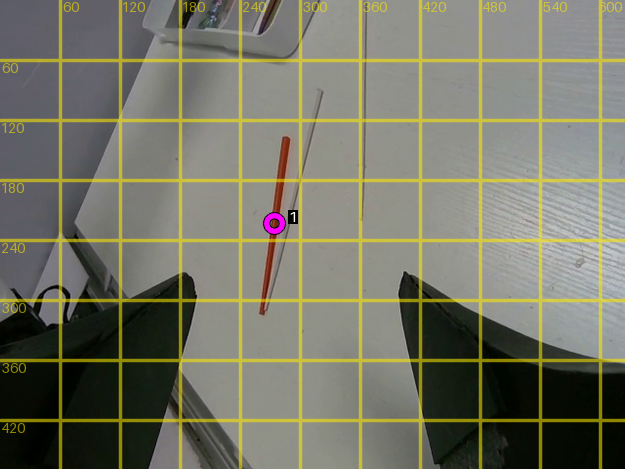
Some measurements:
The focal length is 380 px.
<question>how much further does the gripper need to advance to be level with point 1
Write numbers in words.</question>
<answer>eighteen centimetres</answer>
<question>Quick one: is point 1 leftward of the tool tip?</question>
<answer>yes</answer>
